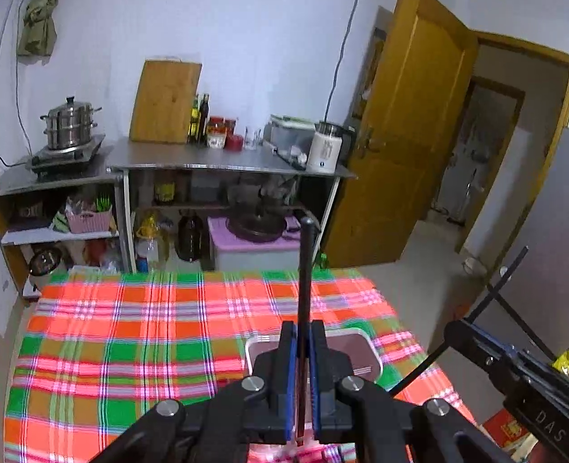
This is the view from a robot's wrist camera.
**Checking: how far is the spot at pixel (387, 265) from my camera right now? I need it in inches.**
It's about 81.3 in away.

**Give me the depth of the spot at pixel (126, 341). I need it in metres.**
Estimated at 0.362 m.

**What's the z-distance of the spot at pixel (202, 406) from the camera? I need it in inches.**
Approximately 2.8 in.

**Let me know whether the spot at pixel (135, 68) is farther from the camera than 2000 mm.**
No

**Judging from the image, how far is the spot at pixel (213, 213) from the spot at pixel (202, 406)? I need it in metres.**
Best guess: 1.518 m.

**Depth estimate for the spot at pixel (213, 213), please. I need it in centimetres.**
About 153.4 cm.

